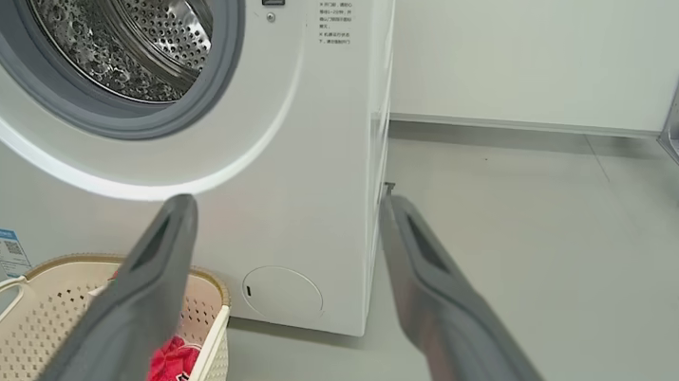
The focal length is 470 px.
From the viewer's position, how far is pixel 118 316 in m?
0.073

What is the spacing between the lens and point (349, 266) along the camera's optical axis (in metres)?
0.567

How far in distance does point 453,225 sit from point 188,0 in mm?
630

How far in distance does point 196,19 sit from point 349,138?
496mm

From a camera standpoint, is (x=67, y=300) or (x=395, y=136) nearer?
(x=67, y=300)

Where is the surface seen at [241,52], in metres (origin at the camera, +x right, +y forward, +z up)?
(-0.098, 0.458, 0.140)

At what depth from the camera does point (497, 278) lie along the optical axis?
789 millimetres

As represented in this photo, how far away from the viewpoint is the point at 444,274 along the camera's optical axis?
0.313 feet

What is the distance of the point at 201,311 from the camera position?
0.572 m

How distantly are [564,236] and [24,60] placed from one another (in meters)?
0.887

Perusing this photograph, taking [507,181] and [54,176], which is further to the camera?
[507,181]

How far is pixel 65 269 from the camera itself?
0.570m

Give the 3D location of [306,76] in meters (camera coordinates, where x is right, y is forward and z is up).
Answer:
(-0.033, 0.443, 0.110)

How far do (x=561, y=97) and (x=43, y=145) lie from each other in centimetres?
98.1

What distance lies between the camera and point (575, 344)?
68.0cm

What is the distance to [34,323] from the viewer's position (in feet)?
1.795

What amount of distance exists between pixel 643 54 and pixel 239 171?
2.847 ft

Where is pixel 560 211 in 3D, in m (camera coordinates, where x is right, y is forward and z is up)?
(0.413, 0.949, -0.039)

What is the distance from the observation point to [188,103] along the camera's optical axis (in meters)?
0.489

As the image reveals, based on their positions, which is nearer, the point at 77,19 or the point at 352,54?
the point at 352,54

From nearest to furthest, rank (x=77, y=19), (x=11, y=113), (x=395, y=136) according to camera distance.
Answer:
(x=11, y=113), (x=77, y=19), (x=395, y=136)

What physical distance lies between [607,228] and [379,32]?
0.664m

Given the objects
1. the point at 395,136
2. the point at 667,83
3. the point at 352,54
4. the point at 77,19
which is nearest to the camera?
the point at 352,54
